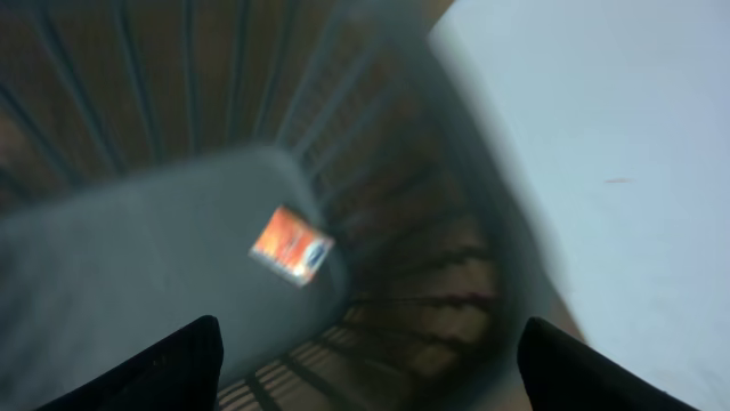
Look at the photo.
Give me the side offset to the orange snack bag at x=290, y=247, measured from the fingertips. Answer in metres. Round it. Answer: Around 0.08 metres to the left.
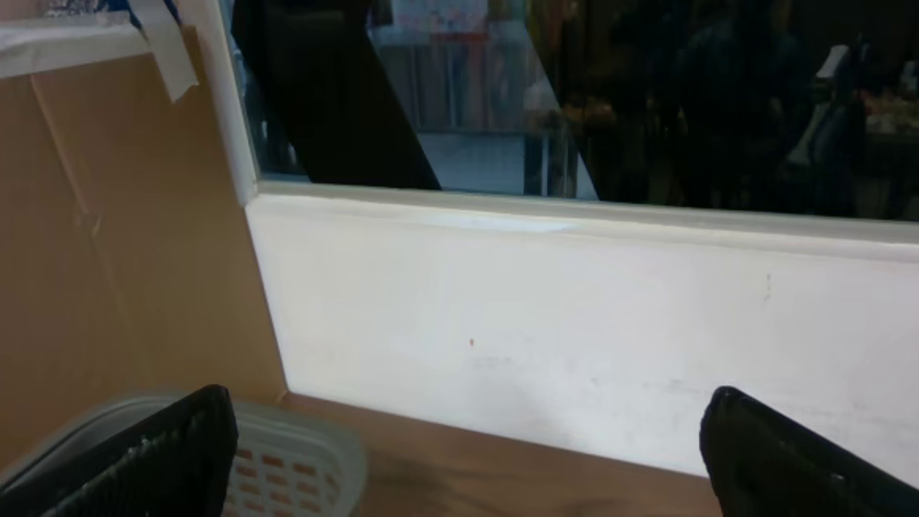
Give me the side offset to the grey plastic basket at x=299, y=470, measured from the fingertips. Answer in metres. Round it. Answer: Around 0.15 metres to the left.
